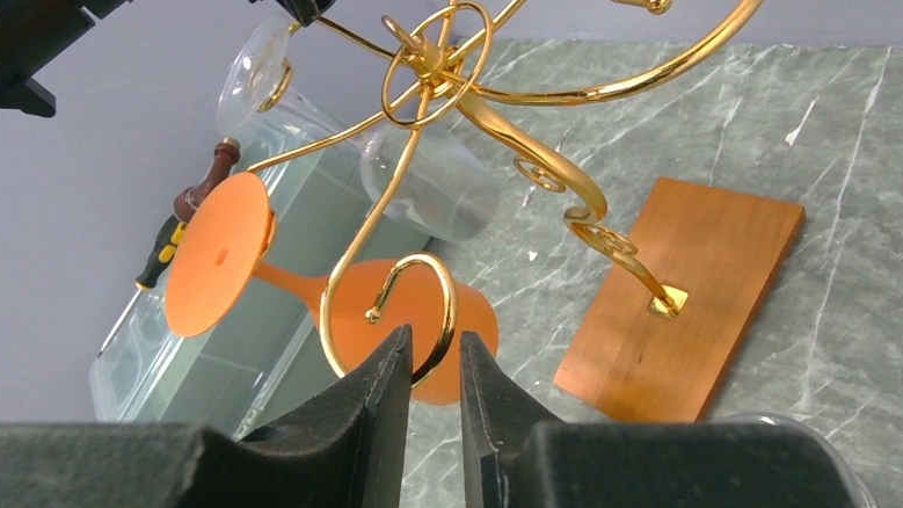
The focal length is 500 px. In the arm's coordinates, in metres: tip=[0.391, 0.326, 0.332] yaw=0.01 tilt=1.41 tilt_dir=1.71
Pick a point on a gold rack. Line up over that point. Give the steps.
Gold rack: pixel (437, 60)
Spot straight below the gripper: (706, 465)
Error right in the picture ≈ 0.002 m
Error up in the picture ≈ 0.114 m
Picture right, in the arm's axes = (cos(yaw), sin(yaw)) = (cos(0.01), sin(0.01)) = (1.000, 0.010)
Picture up, in the arm's axes = (-sin(yaw), cos(yaw)) = (-0.010, 1.000)
Move = error right * picture right + error up * picture up = 0.002 * (1.000, 0.010) + 0.114 * (-0.010, 1.000) = (0.001, 0.114) m
Goal = tip + move = (0.391, 0.326) + (0.001, 0.114) = (0.392, 0.440) m
Length of the move = sqrt(0.001^2 + 0.114^2) = 0.114 m
Lined up already (within 0.02 m)? 0.114 >= 0.02, so no
